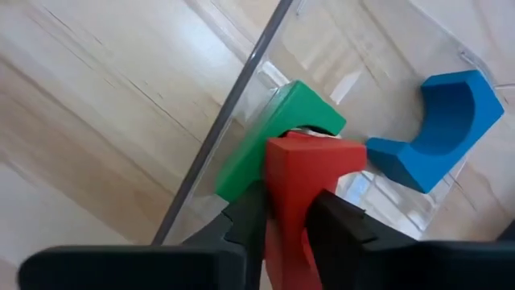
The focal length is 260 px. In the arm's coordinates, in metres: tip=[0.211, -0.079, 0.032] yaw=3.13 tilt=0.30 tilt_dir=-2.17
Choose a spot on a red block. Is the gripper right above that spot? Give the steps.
Red block: at (302, 193)
Where the gripper would land: (288, 190)
Error right in the picture ≈ -0.002 m
Error up in the picture ≈ 0.005 m
Picture right, in the arm's axes = (cos(yaw), sin(yaw)) = (cos(3.13), sin(3.13)) = (-1.000, 0.012)
Picture up, in the arm's axes = (-sin(yaw), cos(yaw)) = (-0.012, -1.000)
Move = error right × picture right + error up × picture up = -0.002 × (-1.000, 0.012) + 0.005 × (-0.012, -1.000) = (0.002, -0.005) m
Goal = tip + move = (0.211, -0.079) + (0.002, -0.005) = (0.213, -0.084) m
Distance to move = √(0.002² + (-0.005)²) = 0.005 m
Lined up (within 0.02 m)? 0.005 < 0.02, so yes
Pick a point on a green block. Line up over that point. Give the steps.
Green block: at (278, 114)
Where the gripper would land: (288, 190)
Error right in the picture ≈ -0.003 m
Error up in the picture ≈ 0.031 m
Picture right, in the arm's axes = (cos(yaw), sin(yaw)) = (cos(3.13), sin(3.13)) = (-1.000, 0.012)
Picture up, in the arm's axes = (-sin(yaw), cos(yaw)) = (-0.012, -1.000)
Move = error right × picture right + error up × picture up = -0.003 × (-1.000, 0.012) + 0.031 × (-0.012, -1.000) = (0.003, -0.031) m
Goal = tip + move = (0.211, -0.079) + (0.003, -0.031) = (0.214, -0.110) m
Distance to move = √(0.003² + (-0.031)²) = 0.031 m
Lined up to begin with (within 0.02 m)? 0.031 ≥ 0.02, so no
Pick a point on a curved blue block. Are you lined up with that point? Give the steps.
Curved blue block: at (438, 129)
Where the gripper would land: (288, 190)
Error right in the picture ≈ 0.097 m
Error up in the picture ≈ 0.024 m
Picture right, in the arm's axes = (cos(yaw), sin(yaw)) = (cos(3.13), sin(3.13)) = (-1.000, 0.012)
Picture up, in the arm's axes = (-sin(yaw), cos(yaw)) = (-0.012, -1.000)
Move = error right × picture right + error up × picture up = 0.097 × (-1.000, 0.012) + 0.024 × (-0.012, -1.000) = (-0.097, -0.023) m
Goal = tip + move = (0.211, -0.079) + (-0.097, -0.023) = (0.114, -0.102) m
Distance to move = √((-0.097)² + (-0.023)²) = 0.100 m
Lined up (within 0.02 m)? 0.100 ≥ 0.02, so no
